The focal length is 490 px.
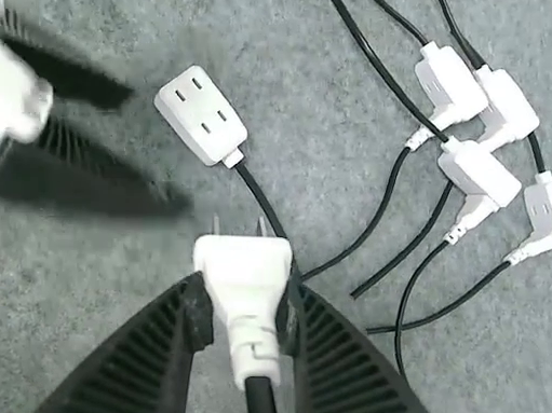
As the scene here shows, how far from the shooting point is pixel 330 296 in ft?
1.023

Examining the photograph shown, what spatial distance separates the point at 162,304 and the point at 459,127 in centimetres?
30.6

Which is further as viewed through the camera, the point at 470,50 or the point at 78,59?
the point at 470,50

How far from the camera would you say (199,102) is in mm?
268

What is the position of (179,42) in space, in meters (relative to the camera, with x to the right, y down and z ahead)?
(-0.056, -0.096, 0.287)

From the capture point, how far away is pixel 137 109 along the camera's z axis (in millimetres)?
275

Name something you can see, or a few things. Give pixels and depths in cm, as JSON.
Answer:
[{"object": "outlet socket", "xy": [200, 115], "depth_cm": 26.7}]

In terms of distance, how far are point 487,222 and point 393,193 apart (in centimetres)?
8.6

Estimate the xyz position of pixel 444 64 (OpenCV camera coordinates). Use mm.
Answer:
(112, -95, 328)

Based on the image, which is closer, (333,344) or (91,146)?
(333,344)

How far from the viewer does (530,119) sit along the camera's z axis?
13.60 inches

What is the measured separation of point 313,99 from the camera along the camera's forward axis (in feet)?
1.044

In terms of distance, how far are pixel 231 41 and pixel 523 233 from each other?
26.2 centimetres

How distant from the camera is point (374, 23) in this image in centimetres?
34.0

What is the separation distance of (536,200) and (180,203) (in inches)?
11.86

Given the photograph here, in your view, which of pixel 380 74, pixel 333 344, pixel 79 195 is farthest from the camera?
pixel 380 74

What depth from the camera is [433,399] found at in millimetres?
338

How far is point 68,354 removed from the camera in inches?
9.93
